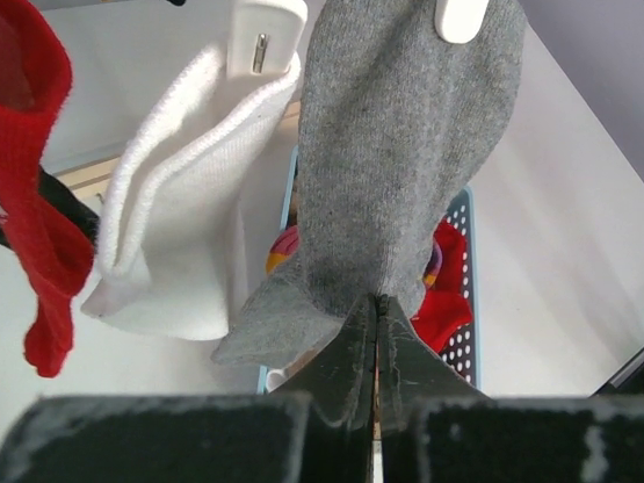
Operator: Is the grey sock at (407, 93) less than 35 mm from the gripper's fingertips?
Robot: no
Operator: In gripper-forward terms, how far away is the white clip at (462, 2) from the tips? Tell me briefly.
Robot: 51 mm more.
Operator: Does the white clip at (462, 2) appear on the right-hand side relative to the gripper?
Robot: yes
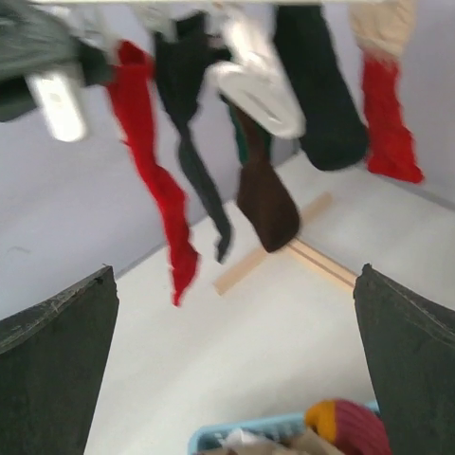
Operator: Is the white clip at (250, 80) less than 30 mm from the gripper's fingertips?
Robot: no
